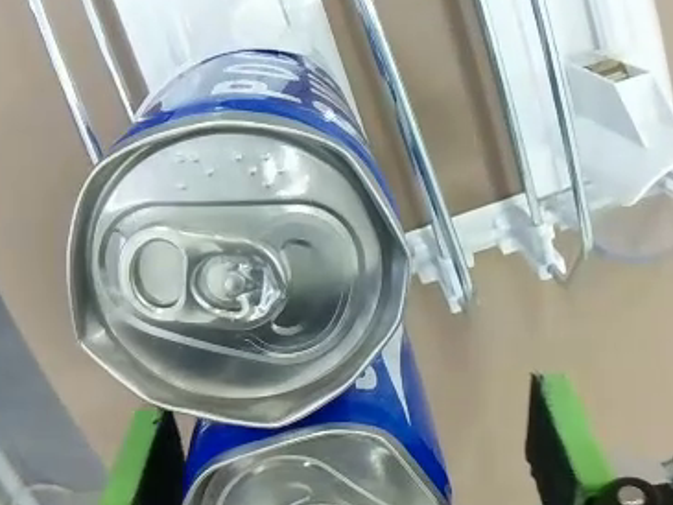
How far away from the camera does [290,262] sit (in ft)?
0.32

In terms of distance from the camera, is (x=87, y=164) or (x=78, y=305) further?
(x=87, y=164)

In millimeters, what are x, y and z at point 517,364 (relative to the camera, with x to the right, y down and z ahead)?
(78, 49, 278)

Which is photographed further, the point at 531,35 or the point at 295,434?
the point at 531,35

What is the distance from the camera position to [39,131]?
0.22 metres

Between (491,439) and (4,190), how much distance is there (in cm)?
23.4

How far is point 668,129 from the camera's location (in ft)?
0.59

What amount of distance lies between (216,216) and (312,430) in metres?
0.04

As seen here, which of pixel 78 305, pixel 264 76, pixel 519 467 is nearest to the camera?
pixel 78 305

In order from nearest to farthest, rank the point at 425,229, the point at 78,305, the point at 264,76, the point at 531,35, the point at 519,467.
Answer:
the point at 78,305 < the point at 264,76 < the point at 531,35 < the point at 425,229 < the point at 519,467

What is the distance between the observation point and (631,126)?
18.3 cm

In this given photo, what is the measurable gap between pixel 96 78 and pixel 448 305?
0.16 meters

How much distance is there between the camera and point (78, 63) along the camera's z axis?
21.4cm

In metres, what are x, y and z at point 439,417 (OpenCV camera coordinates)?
(0.045, 0.073, 0.286)

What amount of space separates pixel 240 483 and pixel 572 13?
19.0 centimetres

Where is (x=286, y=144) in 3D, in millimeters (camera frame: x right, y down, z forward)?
(-7, -15, 91)

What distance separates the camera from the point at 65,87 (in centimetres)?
21.7

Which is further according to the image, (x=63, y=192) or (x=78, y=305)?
(x=63, y=192)

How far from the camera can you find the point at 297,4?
0.21 metres

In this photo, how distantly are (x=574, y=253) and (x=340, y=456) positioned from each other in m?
0.18

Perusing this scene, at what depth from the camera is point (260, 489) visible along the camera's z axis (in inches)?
4.55

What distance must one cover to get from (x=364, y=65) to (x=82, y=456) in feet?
4.71

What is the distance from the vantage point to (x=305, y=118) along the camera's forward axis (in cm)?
9.3
